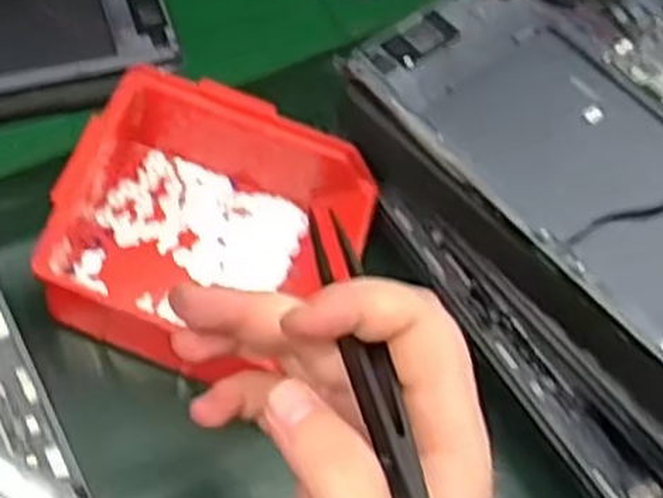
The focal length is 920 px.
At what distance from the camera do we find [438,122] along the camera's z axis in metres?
0.434

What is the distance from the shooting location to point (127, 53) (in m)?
0.503

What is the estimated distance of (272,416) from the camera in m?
0.249

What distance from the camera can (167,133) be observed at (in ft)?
1.580

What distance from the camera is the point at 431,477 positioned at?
0.256 m

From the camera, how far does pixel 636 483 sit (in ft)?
1.426

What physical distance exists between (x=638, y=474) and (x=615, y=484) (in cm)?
1.0

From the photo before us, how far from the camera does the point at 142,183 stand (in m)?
0.472

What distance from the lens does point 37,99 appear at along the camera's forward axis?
483mm

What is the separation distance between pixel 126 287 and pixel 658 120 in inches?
10.21

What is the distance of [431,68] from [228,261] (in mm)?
134

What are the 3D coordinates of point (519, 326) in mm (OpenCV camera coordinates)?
(81, 34, 449)

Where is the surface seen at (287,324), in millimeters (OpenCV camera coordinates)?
(-14, 21, 260)

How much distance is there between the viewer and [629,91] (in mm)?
463

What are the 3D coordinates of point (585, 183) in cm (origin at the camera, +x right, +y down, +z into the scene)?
(10.8, -3.0, 43.8)

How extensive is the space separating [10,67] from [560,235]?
0.961 ft
